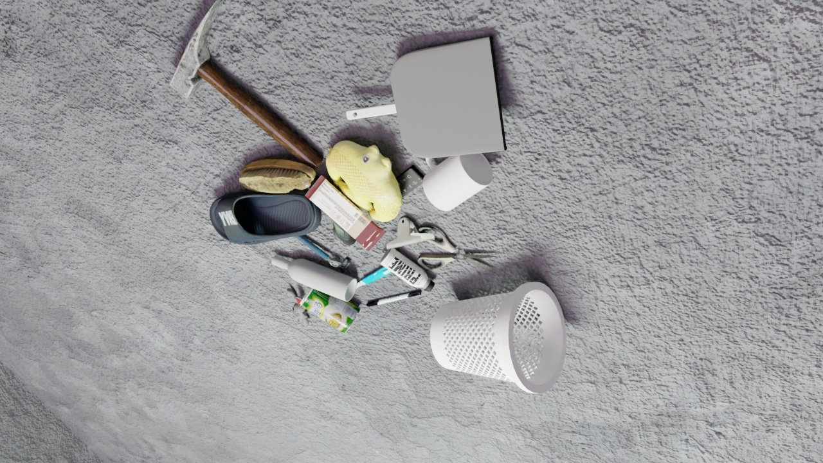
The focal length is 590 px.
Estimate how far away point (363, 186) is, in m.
1.007
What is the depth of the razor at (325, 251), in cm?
124.2
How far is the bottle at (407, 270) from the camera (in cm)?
117.2
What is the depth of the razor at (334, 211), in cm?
113.1
